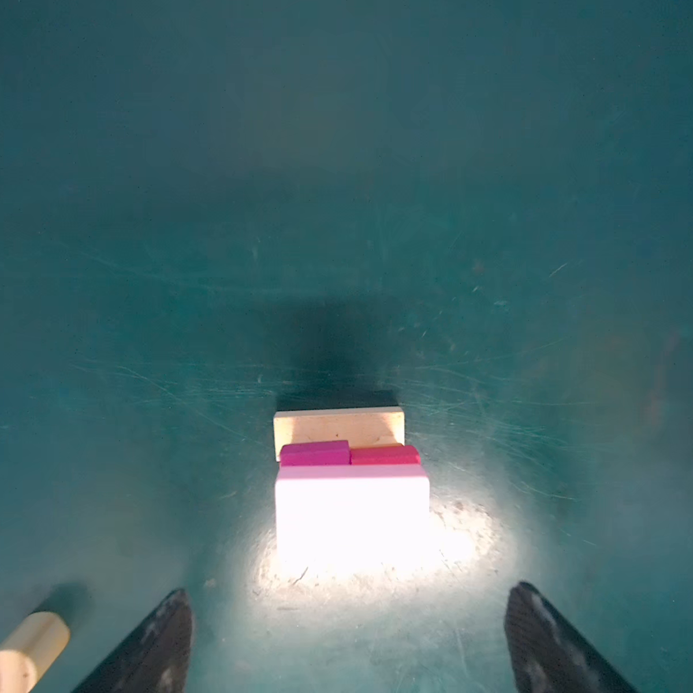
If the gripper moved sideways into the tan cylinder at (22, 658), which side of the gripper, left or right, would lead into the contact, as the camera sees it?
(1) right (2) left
(2)
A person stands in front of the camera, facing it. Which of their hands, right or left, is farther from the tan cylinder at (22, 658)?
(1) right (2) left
(2)
